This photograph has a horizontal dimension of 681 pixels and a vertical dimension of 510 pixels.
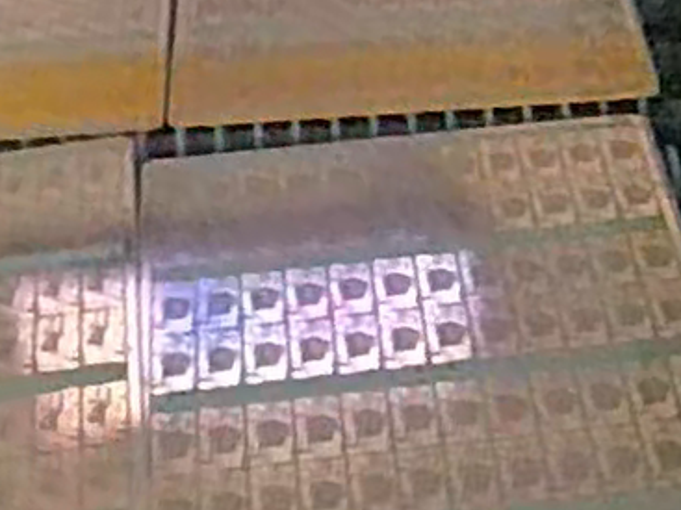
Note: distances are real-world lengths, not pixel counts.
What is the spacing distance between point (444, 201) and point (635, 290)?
0.123 m

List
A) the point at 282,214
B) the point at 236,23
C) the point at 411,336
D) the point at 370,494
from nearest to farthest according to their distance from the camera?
the point at 370,494, the point at 411,336, the point at 282,214, the point at 236,23

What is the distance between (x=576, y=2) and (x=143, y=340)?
0.377 meters

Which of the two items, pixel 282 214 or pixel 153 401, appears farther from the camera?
pixel 282 214

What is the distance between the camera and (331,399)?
617 millimetres

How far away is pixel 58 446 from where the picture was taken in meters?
0.609

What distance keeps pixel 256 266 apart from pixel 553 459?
0.197 meters

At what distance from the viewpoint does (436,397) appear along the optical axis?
0.613 meters

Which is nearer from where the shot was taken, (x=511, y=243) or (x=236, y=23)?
(x=511, y=243)

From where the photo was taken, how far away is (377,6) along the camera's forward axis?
82.8 centimetres

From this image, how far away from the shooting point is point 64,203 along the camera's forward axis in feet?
2.349

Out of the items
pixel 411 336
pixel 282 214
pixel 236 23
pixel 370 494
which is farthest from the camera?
pixel 236 23

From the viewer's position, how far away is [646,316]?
639mm

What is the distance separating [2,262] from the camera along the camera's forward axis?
0.692m

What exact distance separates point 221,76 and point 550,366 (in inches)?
11.77

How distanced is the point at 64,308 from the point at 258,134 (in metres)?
0.167

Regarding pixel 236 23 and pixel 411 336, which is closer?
pixel 411 336

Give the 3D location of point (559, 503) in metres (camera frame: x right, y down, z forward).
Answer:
(0.104, 0.118, 0.573)

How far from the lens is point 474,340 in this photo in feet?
2.092

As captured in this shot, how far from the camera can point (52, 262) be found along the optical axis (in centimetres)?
68.8

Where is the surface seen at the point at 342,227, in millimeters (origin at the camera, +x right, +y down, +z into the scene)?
(1, -16, 696)

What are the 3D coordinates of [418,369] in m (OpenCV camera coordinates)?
(0.040, 0.059, 0.627)

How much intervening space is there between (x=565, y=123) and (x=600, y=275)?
120mm
